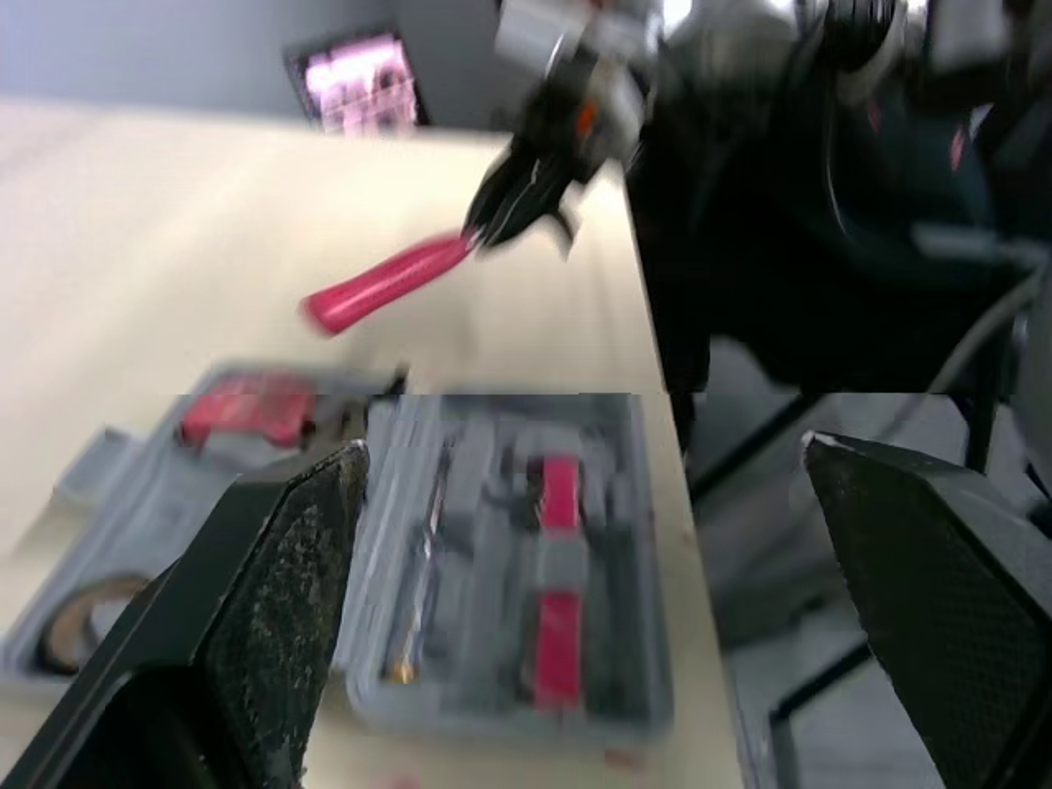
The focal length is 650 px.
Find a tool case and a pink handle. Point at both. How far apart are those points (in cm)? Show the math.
Tool case: at (505, 617), depth ≈ 26.2 cm
Pink handle: at (341, 304), depth ≈ 28.0 cm
Gap in the image plane ≈ 14.8 cm
Depth gap = 28.0 - 26.2 = 1.8 cm
Total distance = √(gap in the image plane² + depth gap²) = √(14.8² + 1.8²) = 14.9 cm
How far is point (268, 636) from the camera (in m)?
0.066
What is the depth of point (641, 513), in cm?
30.0
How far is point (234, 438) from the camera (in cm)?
32.1
